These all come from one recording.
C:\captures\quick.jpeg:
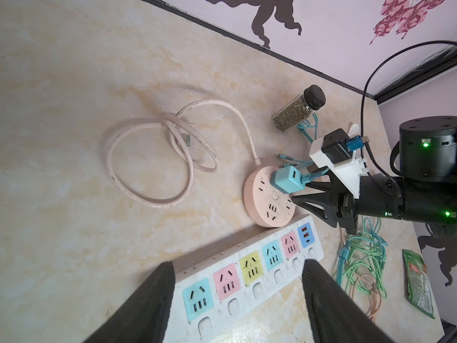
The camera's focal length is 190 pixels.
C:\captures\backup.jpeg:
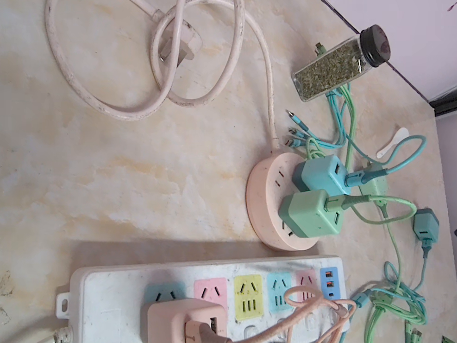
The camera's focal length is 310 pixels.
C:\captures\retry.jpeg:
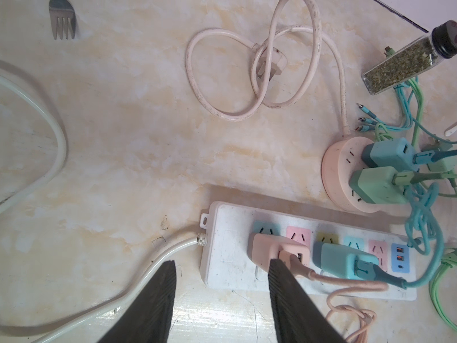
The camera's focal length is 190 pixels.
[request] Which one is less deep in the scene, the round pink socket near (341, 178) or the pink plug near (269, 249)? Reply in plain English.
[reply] the pink plug
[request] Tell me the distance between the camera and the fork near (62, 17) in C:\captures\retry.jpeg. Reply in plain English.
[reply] It's 19.3 cm away.
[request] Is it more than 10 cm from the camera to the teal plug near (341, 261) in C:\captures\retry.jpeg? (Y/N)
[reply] Y.
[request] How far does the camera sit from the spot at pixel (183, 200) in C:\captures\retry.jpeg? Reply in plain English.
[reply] 21.8 cm.
